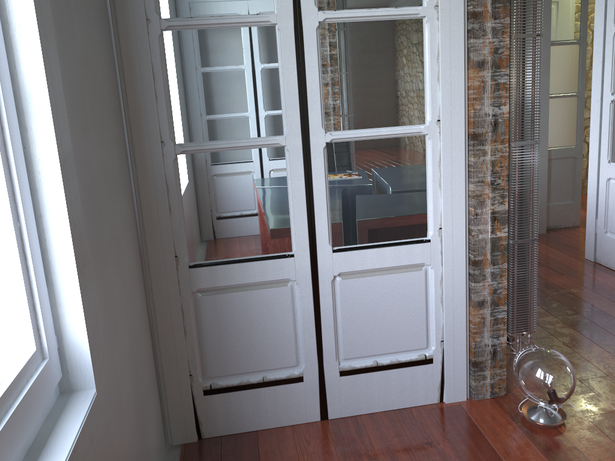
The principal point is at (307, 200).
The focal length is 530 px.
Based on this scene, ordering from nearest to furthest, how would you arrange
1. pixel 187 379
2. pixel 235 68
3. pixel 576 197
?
pixel 235 68 → pixel 187 379 → pixel 576 197

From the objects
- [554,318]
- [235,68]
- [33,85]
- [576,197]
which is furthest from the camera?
[576,197]

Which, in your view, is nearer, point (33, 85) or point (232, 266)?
point (33, 85)

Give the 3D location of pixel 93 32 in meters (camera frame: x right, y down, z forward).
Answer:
(-0.63, -0.49, 1.56)

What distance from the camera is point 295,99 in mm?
1936

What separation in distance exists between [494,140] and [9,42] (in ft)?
5.42

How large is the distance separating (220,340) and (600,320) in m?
2.13

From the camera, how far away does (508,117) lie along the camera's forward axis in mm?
2048

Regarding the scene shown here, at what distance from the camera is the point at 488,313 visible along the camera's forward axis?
220cm

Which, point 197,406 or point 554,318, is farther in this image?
point 554,318

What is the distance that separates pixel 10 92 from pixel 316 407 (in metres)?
1.67

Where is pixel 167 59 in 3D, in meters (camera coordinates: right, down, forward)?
(-0.49, -0.50, 1.86)

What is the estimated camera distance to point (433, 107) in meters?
2.02

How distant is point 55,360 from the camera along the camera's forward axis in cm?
119

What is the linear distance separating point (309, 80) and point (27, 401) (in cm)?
134

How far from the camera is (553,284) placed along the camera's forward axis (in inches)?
137

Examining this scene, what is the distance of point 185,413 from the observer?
82.4 inches

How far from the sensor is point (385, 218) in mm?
2091

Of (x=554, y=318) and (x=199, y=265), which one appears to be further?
(x=554, y=318)

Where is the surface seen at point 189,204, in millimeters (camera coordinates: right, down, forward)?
(-436, 16, 1966)

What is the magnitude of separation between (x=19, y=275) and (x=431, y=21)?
5.20 feet

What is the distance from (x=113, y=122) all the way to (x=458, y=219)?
133 centimetres

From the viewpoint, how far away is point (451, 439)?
2032mm
